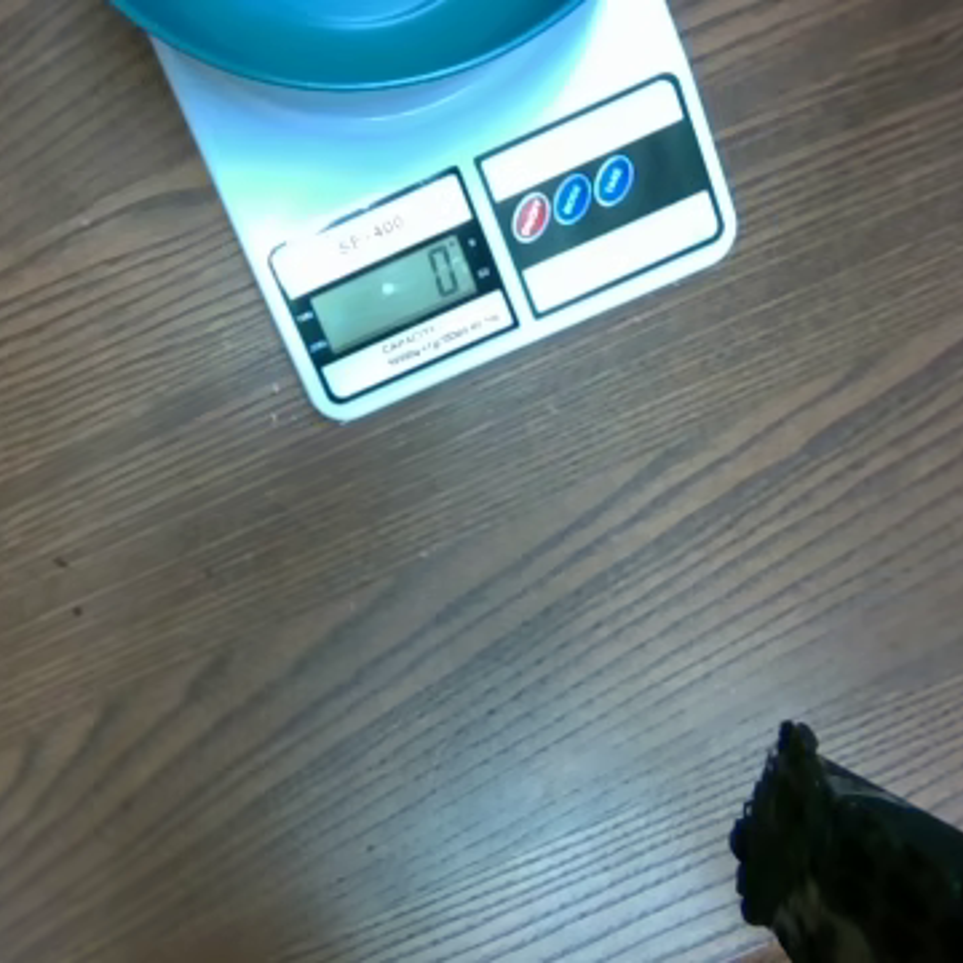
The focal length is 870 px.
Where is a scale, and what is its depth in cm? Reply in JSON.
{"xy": [461, 209], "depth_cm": 28.1}
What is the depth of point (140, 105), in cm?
29.8
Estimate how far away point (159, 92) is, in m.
0.297
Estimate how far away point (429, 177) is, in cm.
27.9
